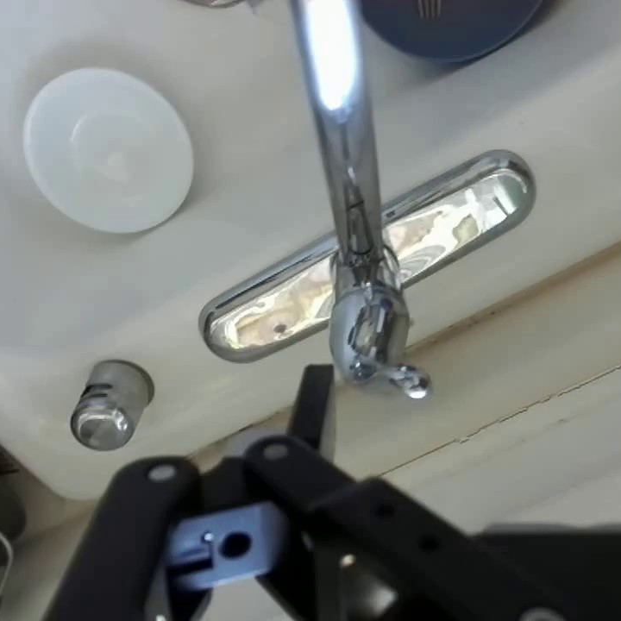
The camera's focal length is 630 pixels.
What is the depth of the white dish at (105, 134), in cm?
54.8
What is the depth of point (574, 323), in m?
0.427
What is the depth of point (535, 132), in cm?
41.2
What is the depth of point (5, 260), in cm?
50.2
